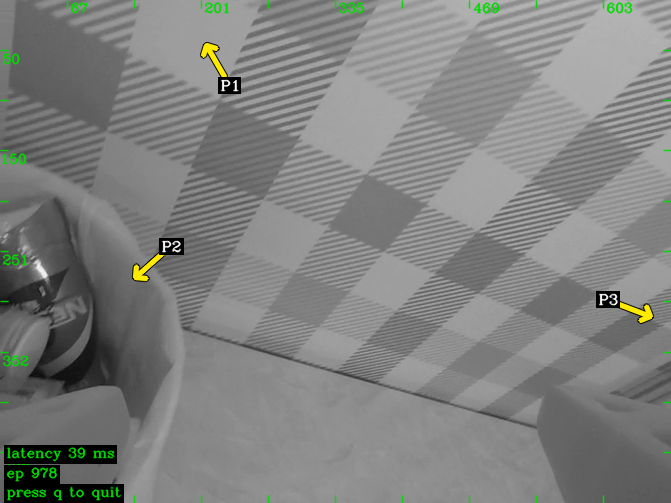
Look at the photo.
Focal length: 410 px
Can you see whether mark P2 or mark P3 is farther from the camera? Mark P3
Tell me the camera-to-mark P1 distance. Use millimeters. 368mm
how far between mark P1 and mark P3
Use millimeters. 775mm
